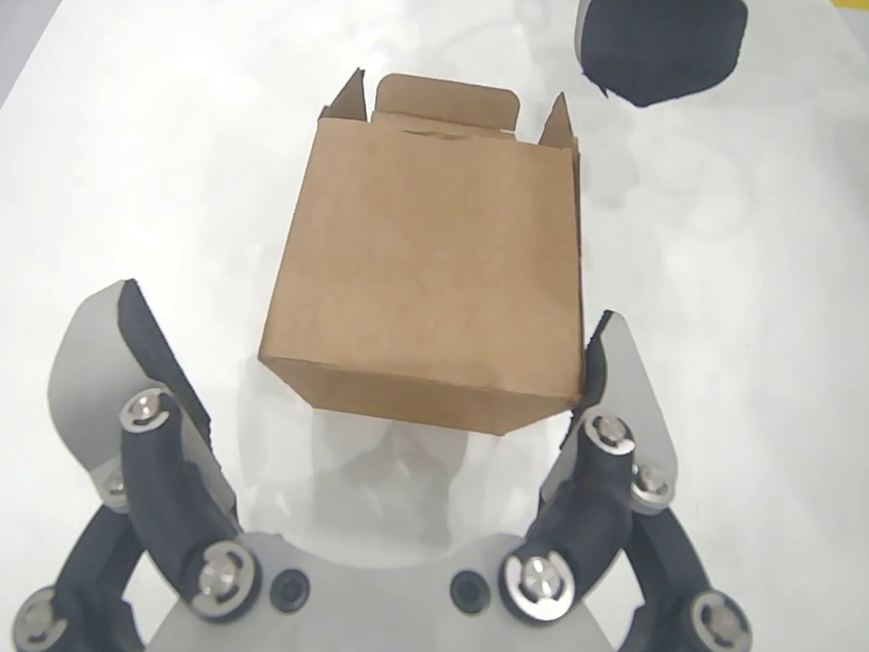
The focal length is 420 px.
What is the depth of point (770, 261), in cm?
20.8
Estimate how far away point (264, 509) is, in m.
0.161
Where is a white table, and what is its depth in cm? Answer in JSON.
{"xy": [113, 88], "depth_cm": 25.0}
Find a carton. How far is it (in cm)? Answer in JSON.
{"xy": [429, 264], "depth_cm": 11.4}
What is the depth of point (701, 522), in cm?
16.0
